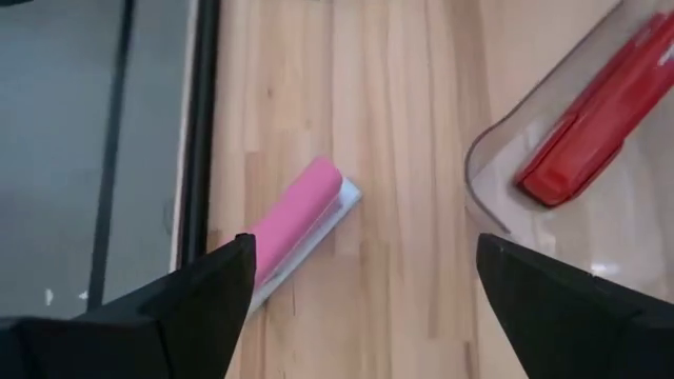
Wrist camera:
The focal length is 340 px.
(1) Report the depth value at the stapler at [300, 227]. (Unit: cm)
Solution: roughly 24.8 cm
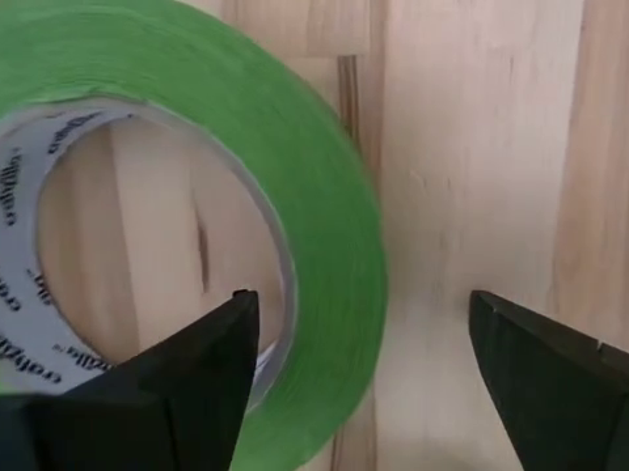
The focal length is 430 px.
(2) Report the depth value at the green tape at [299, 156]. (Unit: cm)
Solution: roughly 8.3 cm
